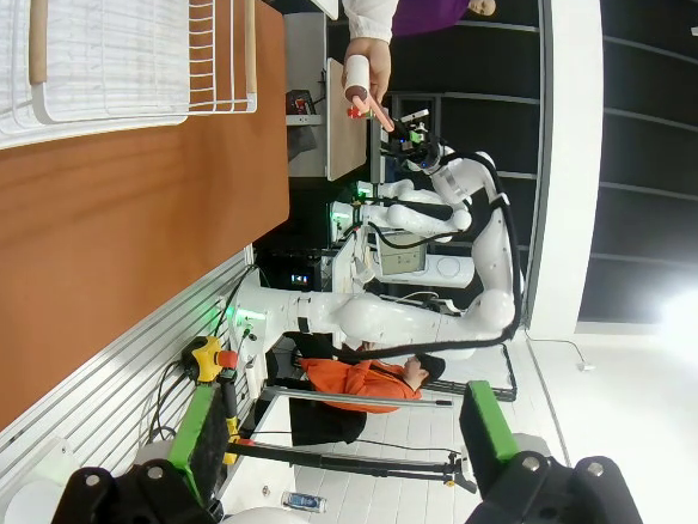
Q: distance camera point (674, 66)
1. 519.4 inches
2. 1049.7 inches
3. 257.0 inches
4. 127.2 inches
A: 4. 127.2 inches
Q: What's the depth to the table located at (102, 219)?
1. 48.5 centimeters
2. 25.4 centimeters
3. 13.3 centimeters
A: 1. 48.5 centimeters
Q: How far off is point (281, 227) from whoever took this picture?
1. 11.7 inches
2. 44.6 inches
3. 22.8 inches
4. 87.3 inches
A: 4. 87.3 inches
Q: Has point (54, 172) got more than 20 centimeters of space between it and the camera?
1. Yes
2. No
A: 1. Yes
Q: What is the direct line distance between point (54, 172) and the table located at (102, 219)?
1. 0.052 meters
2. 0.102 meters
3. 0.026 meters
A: 2. 0.102 meters
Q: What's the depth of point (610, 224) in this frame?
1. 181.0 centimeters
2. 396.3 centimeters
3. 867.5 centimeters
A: 2. 396.3 centimeters
